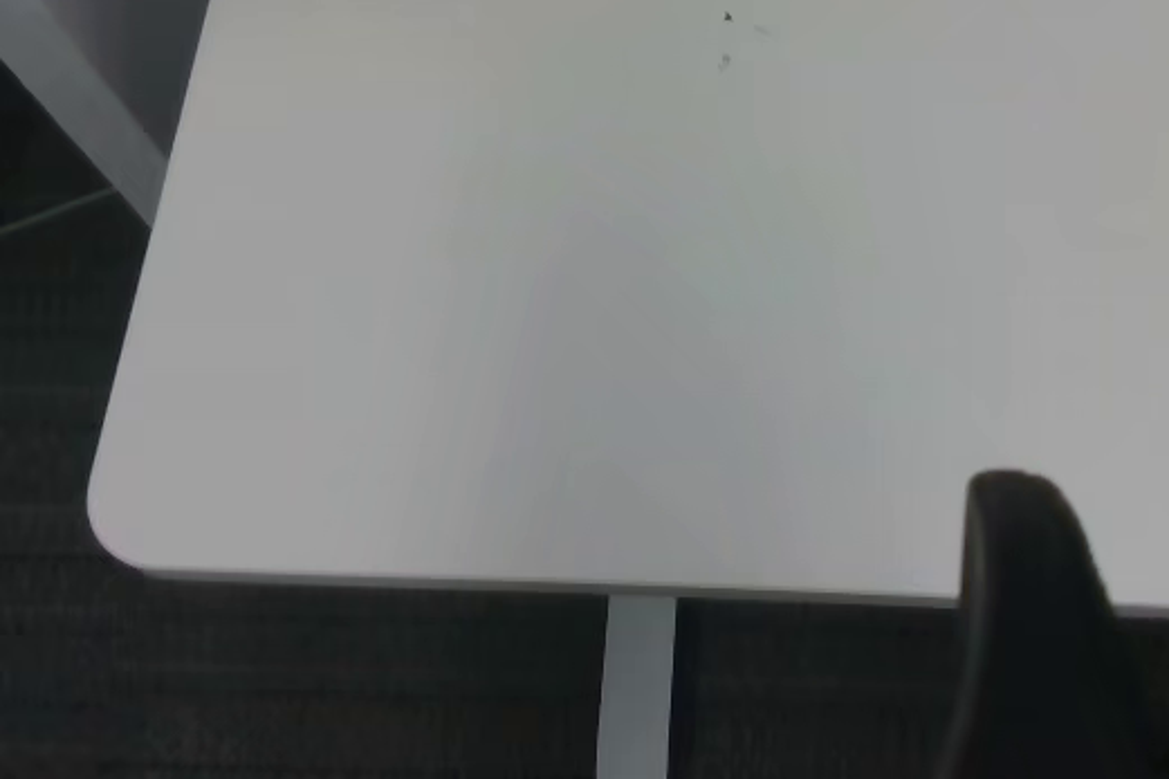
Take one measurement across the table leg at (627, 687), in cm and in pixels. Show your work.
Actual size ~ 6.3 cm
Edge pixels: (602, 686), (669, 689)
Size in the image = sqrt((669 - 602)**2 + (689 - 686)**2) = 67 px
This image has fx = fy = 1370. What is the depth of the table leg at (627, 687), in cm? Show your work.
Depth = focal length * actual size / size in the image = 1370 * 6.3 / 67 = 128.8 cm
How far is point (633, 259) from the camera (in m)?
0.523
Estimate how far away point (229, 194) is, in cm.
54.2
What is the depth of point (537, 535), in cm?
48.0
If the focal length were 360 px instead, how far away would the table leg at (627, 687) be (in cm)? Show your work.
Depth = focal length * actual size / size in the image = 360 * 6.3 / 67 = 33.9 cm
